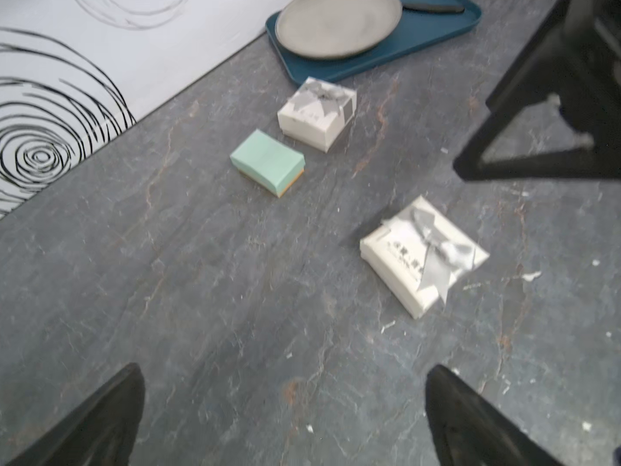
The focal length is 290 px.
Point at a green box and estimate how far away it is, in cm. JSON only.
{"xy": [268, 161], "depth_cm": 34.6}
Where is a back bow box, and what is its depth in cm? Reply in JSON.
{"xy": [317, 111], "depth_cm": 36.1}
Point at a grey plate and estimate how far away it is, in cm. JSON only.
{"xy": [339, 19], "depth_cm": 49.7}
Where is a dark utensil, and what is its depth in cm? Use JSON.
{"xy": [433, 7], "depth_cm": 47.6}
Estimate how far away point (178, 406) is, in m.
0.259
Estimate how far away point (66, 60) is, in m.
0.413
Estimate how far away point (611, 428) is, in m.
0.204
